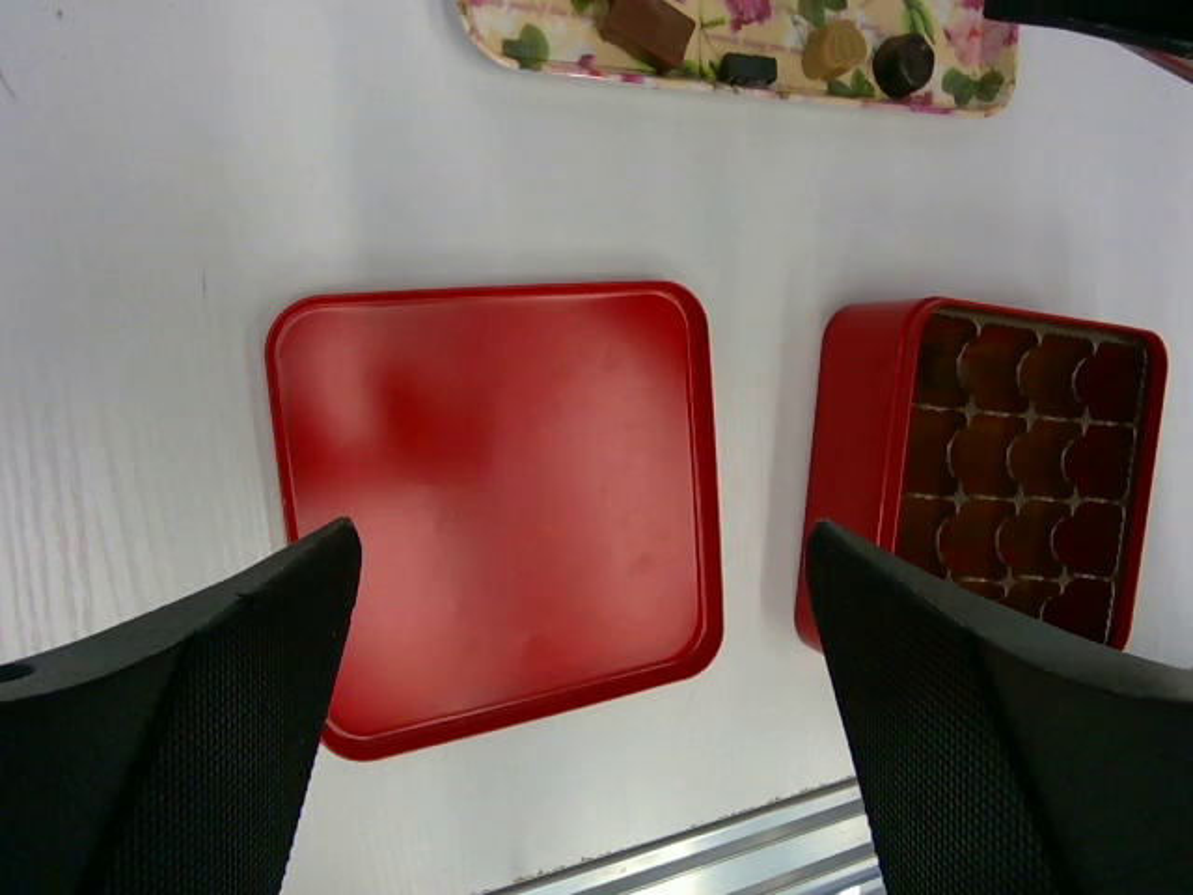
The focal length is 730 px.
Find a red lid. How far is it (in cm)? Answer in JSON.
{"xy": [511, 439], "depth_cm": 31.0}
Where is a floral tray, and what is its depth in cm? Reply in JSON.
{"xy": [541, 36], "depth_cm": 29.5}
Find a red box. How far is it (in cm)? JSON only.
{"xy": [983, 442], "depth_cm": 35.5}
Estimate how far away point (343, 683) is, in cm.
29.4
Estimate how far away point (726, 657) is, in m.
0.367
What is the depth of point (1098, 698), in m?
0.065
